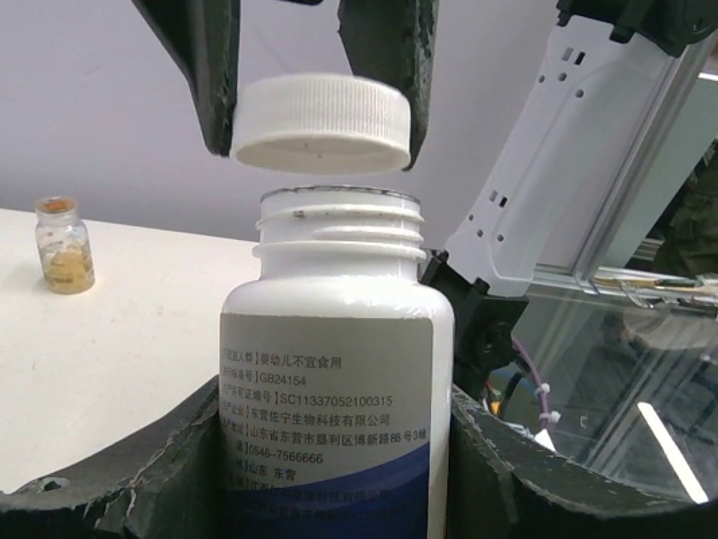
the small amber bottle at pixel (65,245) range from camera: 55 centimeters
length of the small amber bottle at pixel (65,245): 10 centimeters
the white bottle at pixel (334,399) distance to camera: 9 centimeters
